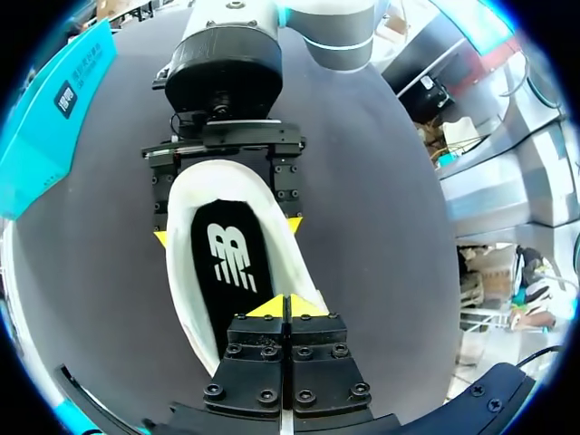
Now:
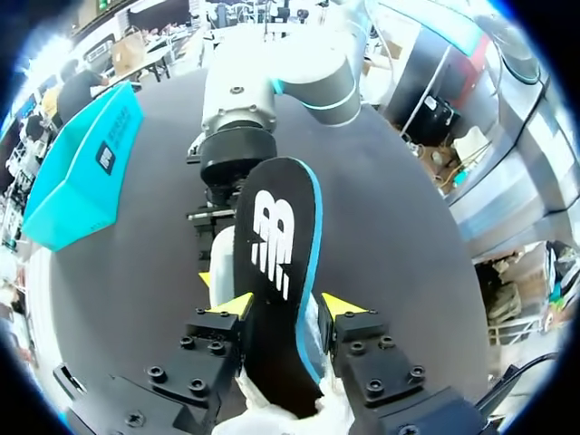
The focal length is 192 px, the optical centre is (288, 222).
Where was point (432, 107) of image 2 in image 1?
[428, 86]
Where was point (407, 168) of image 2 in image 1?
[406, 136]
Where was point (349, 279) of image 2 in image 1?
[339, 249]
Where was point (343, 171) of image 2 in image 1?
[340, 124]
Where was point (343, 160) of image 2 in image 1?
[341, 113]
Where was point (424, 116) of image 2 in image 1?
[418, 93]
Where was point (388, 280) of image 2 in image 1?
[379, 254]
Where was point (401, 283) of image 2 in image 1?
[392, 259]
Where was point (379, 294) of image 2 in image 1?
[369, 269]
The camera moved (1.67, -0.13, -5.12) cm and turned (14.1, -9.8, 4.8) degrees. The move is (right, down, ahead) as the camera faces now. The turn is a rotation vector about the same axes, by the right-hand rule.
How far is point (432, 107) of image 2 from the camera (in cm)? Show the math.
Same point in image 1: (428, 86)
Lens distortion: too large to triangulate
Depth by eye ≈ 117.2 cm
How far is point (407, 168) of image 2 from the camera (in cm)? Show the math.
Same point in image 1: (406, 136)
Lens distortion: too large to triangulate
Depth by eye ≈ 34.0 cm
